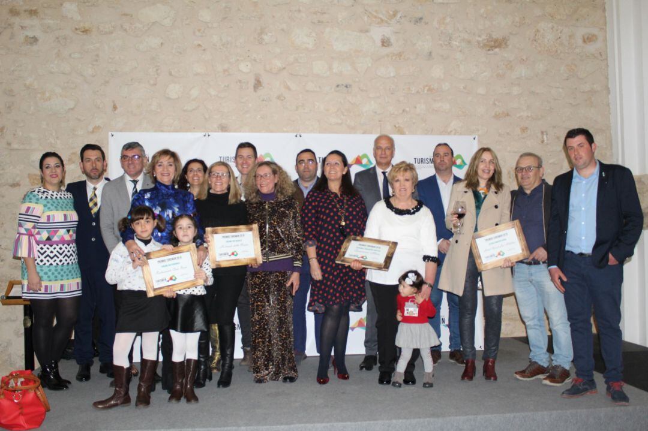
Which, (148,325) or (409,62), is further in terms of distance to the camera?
(409,62)

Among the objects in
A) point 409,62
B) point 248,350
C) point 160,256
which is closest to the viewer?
point 160,256

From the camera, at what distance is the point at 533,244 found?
141 inches

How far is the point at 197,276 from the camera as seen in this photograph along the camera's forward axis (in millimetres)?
3158

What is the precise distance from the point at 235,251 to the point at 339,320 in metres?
0.90

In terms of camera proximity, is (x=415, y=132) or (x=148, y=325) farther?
(x=415, y=132)

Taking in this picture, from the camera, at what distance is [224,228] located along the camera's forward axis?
3.37 m

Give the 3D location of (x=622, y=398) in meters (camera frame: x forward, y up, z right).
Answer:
(3.11, -1.15, 1.88)

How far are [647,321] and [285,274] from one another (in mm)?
3710

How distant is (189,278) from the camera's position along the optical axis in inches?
123

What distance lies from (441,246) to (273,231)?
1.35 m

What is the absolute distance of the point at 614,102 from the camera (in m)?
5.17

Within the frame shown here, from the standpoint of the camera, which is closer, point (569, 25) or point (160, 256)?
point (160, 256)

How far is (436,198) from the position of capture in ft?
13.7

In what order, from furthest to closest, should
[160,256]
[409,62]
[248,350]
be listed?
1. [409,62]
2. [248,350]
3. [160,256]

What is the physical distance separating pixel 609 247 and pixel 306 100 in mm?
2979

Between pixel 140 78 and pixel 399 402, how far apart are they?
12.2ft

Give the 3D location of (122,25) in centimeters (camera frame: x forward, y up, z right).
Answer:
(470, 181, -192)

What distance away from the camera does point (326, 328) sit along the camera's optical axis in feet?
11.6

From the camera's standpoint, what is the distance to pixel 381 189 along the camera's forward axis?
13.9 ft

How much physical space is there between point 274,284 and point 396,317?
35.4 inches

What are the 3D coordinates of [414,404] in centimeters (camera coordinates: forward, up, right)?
(313, -120, 57)

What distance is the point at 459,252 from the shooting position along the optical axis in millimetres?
3602
